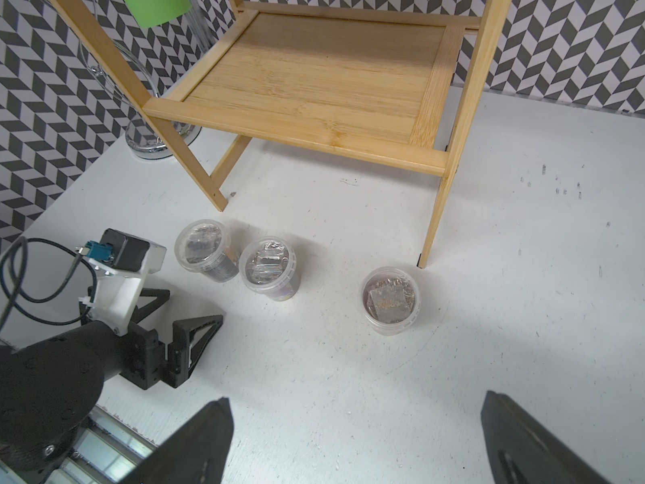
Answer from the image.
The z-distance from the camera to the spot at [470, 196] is 40.9 cm.
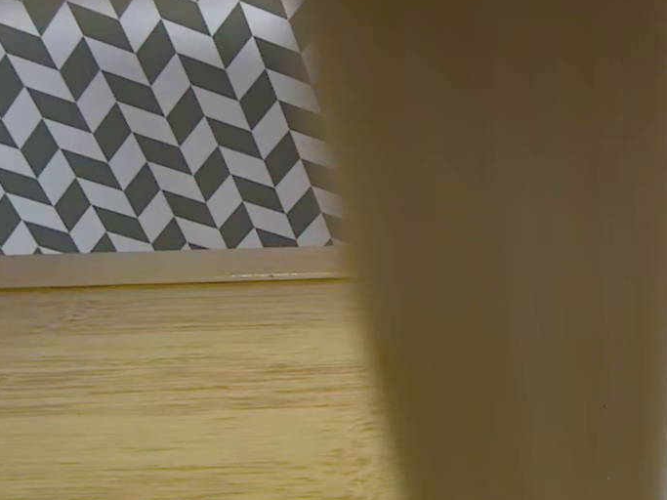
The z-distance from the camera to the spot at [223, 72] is 47.7 cm.
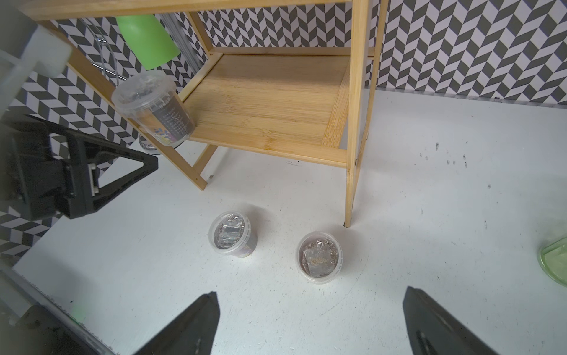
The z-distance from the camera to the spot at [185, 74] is 75.2 cm.
